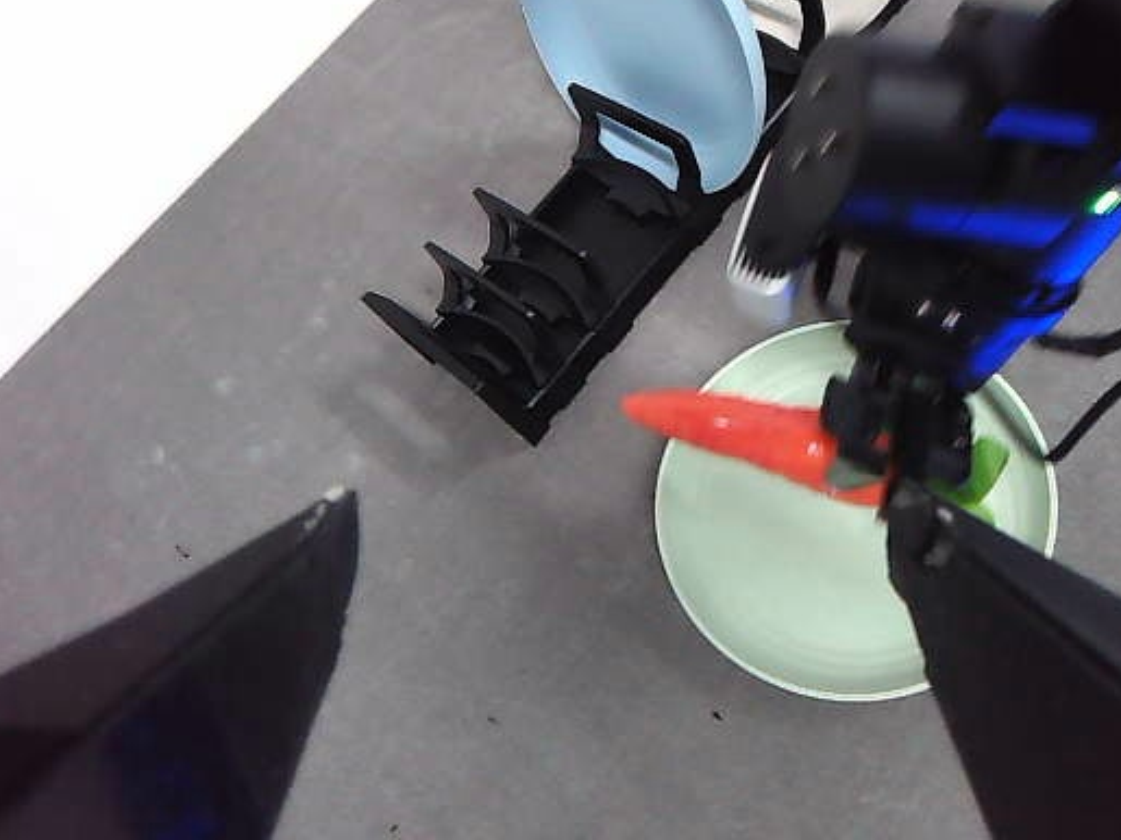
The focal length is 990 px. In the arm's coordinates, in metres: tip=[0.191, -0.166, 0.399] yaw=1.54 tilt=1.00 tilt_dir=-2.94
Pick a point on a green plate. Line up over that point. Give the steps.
Green plate: pixel (784, 603)
Spot straight below the gripper: below the image
Gap right in the image ≈ -0.054 m
Gap up in the image ≈ 0.116 m
Image right, in the arm's axes = (cos(yaw), sin(yaw)) = (cos(1.54), sin(1.54)) = (0.031, 1.000)
Image up, in the arm's axes = (-sin(yaw), cos(yaw)) = (-1.000, 0.031)
Move = gap right × image right + gap up × image up = -0.054 × (0.031, 1.000) + 0.116 × (-1.000, 0.031) = (-0.118, -0.050) m
Target = tip + move = (0.191, -0.166) + (-0.118, -0.050) = (0.073, -0.216) m
Distance to move = √((-0.118)² + (-0.050)²) = 0.128 m
Lined up before moving (within 0.02 m)? 0.128 ≥ 0.02, so no
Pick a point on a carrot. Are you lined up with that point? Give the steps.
Carrot: pixel (752, 431)
Spot straight below the gripper: below the image
Gap right in the image ≈ -0.035 m
Gap up in the image ≈ 0.146 m
Image right, in the arm's axes = (cos(yaw), sin(yaw)) = (cos(1.54), sin(1.54)) = (0.031, 1.000)
Image up, in the arm's axes = (-sin(yaw), cos(yaw)) = (-1.000, 0.031)
Move = gap right × image right + gap up × image up = -0.035 × (0.031, 1.000) + 0.146 × (-1.000, 0.031) = (-0.147, -0.030) m
Target = tip + move = (0.191, -0.166) + (-0.147, -0.030) = (0.044, -0.196) m
Distance to move = √((-0.147)² + (-0.030)²) = 0.150 m
Lined up (within 0.02 m)? 0.150 ≥ 0.02, so no
